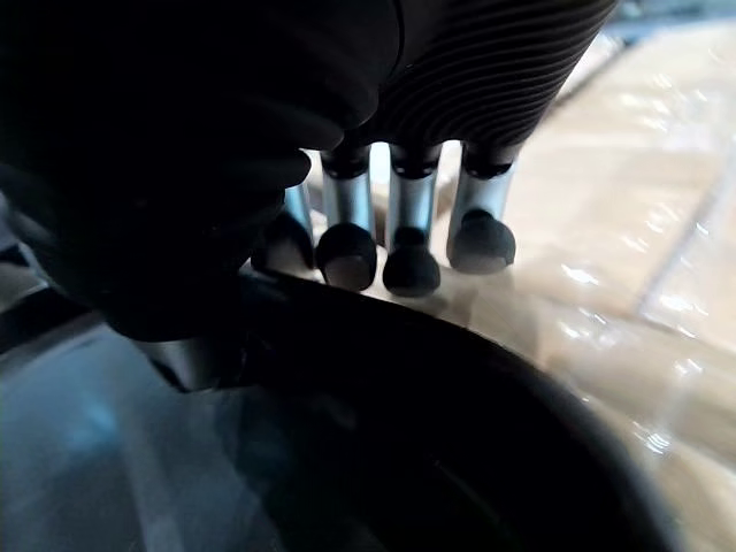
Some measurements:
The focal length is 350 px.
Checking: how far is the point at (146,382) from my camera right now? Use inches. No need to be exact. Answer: Maybe 5 in.
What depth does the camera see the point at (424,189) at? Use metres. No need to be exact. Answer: Roughly 0.12 m.
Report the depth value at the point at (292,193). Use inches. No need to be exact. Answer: Close to 5 in.
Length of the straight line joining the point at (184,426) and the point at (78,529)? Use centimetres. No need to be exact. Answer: approx 4 cm
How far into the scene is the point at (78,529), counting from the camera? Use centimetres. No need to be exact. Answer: The camera is 9 cm from the point at (78,529).
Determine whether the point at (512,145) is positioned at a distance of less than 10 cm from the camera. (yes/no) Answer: yes
